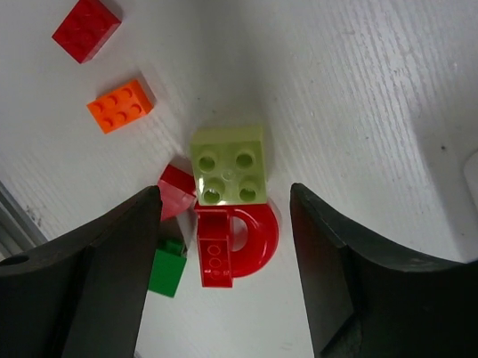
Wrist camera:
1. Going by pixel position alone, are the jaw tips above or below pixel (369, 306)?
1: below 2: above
2
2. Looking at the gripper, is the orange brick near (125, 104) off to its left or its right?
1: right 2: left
2
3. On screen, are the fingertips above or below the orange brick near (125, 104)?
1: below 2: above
1
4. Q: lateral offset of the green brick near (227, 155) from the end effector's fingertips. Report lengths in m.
right 0.001 metres
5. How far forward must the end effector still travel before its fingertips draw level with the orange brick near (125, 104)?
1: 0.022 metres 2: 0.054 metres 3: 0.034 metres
3
